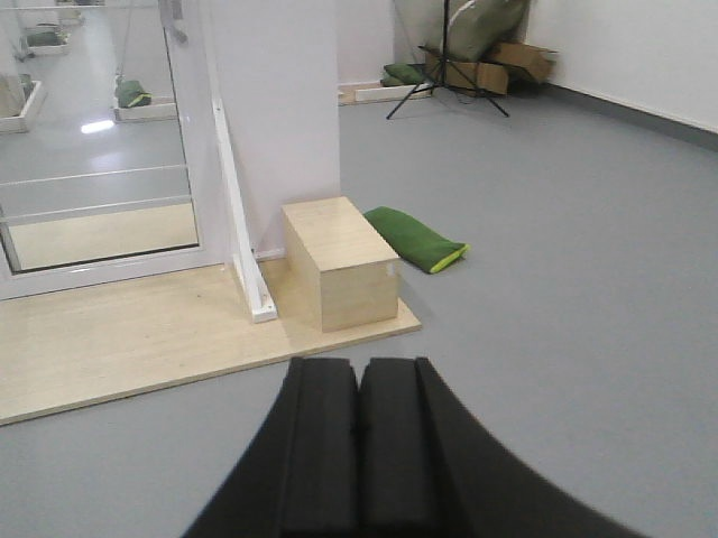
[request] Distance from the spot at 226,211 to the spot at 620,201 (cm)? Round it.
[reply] about 171 cm
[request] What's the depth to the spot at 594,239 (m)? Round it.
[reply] about 2.13 m
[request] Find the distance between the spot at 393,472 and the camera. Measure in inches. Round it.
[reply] about 4 in
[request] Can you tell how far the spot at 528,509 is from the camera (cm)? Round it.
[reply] about 8 cm
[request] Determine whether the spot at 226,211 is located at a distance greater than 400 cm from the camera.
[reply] no
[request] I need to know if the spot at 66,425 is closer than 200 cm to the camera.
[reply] yes
